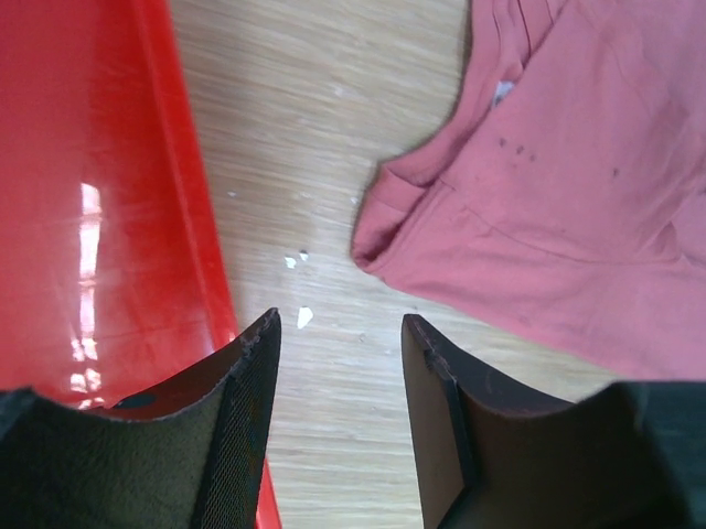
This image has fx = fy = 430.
Taking the spot at pixel (129,245) as the closer one, how much farther is the spot at pixel (654,40), in inches? No need to be exact.
2 in
Has the spot at pixel (513,130) got more than 21 in of space between it and the camera? Return a boolean.
false
Depth of the spot at pixel (3,306) from the viewer, in inches? No need to be exact.
10 in
From the camera, how far is the spot at pixel (215,359), in inches? No need to be exact.
4 in
Along the viewing direction, how far away is the spot at pixel (549,78), in inches? No need to be exact.
12 in
In this image, is the spot at pixel (493,455) over 5 in away from the camera? Return a boolean.
false
